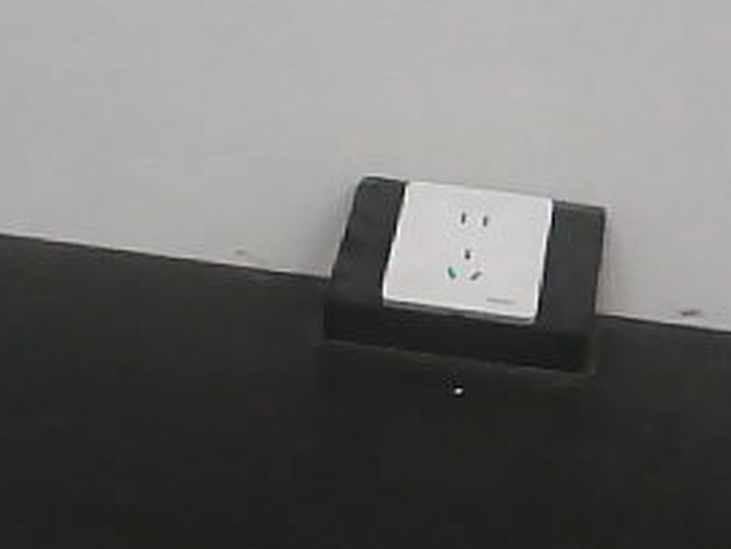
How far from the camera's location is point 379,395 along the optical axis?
26.92 inches

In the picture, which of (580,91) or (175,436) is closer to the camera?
(175,436)

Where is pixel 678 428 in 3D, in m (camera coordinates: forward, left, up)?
(0.668, -0.159, -0.079)

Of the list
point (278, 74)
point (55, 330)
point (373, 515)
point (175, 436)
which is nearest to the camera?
point (373, 515)

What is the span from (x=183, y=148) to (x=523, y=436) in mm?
293

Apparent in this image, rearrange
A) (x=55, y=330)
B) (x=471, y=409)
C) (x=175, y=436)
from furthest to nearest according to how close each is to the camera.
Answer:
1. (x=55, y=330)
2. (x=471, y=409)
3. (x=175, y=436)

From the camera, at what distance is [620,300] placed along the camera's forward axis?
2.615ft

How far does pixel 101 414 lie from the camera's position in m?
0.650

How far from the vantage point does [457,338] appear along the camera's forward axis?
0.726 m

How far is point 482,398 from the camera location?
2.254 ft

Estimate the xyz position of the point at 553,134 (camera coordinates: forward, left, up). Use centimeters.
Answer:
(76.7, -10.9, 8.1)

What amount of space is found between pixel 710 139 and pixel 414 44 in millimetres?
177

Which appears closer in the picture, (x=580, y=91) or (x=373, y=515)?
(x=373, y=515)

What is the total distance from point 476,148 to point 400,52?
0.231ft

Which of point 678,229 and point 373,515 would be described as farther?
point 678,229

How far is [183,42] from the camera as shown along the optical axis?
2.597 feet

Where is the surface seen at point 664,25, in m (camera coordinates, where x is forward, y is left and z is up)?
(0.732, -0.165, 0.137)

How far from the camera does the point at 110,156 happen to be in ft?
2.713

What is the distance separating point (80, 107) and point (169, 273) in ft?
0.370

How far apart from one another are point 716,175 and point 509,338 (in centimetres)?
15.8

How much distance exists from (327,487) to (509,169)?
0.262 meters

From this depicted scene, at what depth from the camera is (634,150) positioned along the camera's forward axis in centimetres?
76.0

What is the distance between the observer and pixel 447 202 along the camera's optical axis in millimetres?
770
